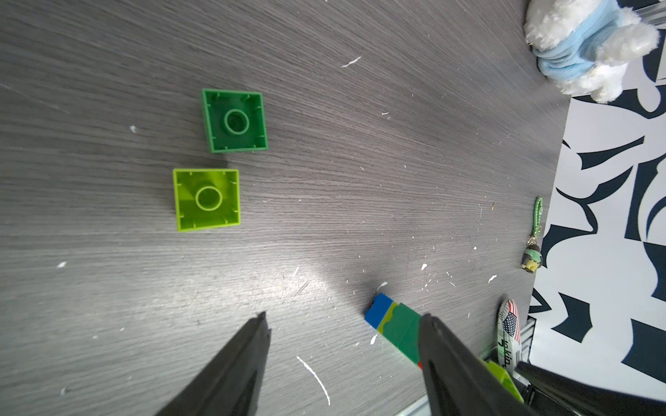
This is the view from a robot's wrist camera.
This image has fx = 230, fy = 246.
Check whether the green block at (234, 120) sits less than 5 cm away from the jaw tips. (yes/no) No
